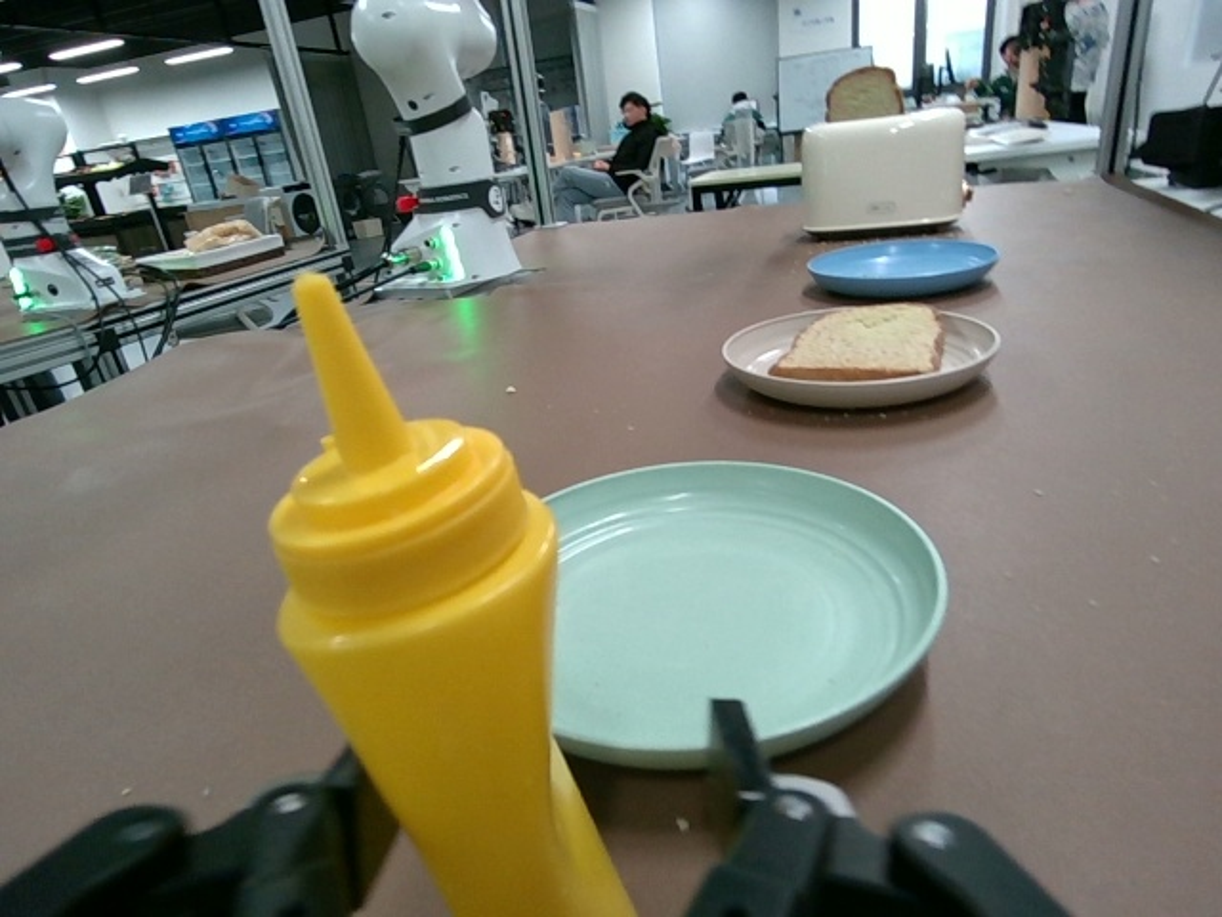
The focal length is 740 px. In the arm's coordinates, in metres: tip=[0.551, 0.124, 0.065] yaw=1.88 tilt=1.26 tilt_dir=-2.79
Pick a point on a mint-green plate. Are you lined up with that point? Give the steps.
Mint-green plate: pixel (774, 587)
Spot straight below the gripper: below the picture
Error right in the picture ≈ 0.071 m
Error up in the picture ≈ 0.141 m
Picture right, in the arm's axes = (cos(yaw), sin(yaw)) = (cos(1.88), sin(1.88)) = (-0.304, 0.953)
Picture up, in the arm's axes = (-sin(yaw), cos(yaw)) = (-0.953, -0.304)
Move = error right * picture right + error up * picture up = 0.071 * (-0.304, 0.953) + 0.141 * (-0.953, -0.304) = (-0.156, 0.025) m
Goal = tip + move = (0.551, 0.124) + (-0.156, 0.025) = (0.395, 0.149) m
Length of the move = sqrt((-0.156)^2 + 0.025^2) = 0.158 m
Lined up (within 0.02 m)? 0.158 >= 0.02, so no
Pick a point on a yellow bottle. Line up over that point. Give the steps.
Yellow bottle: pixel (413, 543)
Spot straight below the gripper: below the picture
Error right in the picture ≈ 0.000 m
Error up in the picture ≈ -0.059 m (measured parallel to the ground, though from here the point appears above the landing spot)
Picture right, in the arm's axes = (cos(yaw), sin(yaw)) = (cos(1.88), sin(1.88)) = (-0.304, 0.953)
Picture up, in the arm's axes = (-sin(yaw), cos(yaw)) = (-0.953, -0.304)
Move = error right * picture right + error up * picture up = 0.000 * (-0.304, 0.953) + (-0.059) * (-0.953, -0.304) = (0.056, 0.018) m
Goal = tip + move = (0.551, 0.124) + (0.056, 0.018) = (0.607, 0.142) m
Length of the move = sqrt(0.056^2 + 0.018^2) = 0.059 m
Lined up before moving (within 0.02 m)? 0.059 >= 0.02, so no
